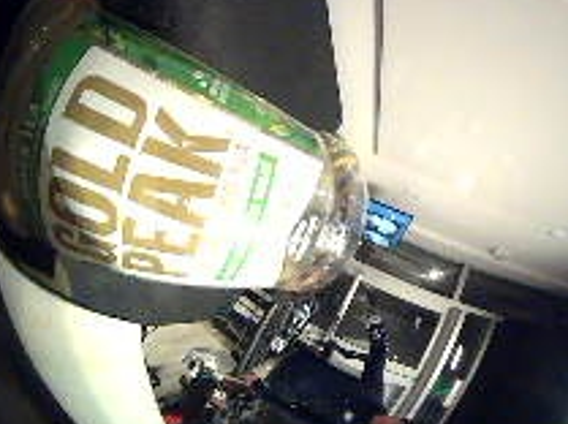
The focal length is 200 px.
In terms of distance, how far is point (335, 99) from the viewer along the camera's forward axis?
0.629 meters

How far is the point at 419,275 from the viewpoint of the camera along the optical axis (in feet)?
6.343

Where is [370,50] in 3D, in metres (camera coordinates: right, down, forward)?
(0.235, -0.491, 0.465)

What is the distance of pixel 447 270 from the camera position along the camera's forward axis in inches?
68.99

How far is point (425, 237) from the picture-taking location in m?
1.505

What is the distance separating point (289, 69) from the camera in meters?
0.427

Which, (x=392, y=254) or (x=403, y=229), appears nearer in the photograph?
(x=403, y=229)

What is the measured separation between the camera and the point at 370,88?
59.8cm

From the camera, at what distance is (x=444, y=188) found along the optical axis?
854mm

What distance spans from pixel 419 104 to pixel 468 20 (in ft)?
1.145

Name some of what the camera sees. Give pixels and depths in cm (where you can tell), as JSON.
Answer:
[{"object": "clear bottle", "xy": [172, 175]}, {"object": "white ceiling", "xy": [531, 72], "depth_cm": 17.0}]

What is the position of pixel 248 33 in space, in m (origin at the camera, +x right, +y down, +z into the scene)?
(-0.094, -0.324, 0.312)

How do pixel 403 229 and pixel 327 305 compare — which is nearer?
pixel 403 229

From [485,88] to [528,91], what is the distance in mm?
135

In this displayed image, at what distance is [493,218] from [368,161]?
859 millimetres

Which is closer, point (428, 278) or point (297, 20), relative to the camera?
point (297, 20)

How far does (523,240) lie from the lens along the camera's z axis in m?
0.793

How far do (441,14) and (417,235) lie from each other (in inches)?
65.76
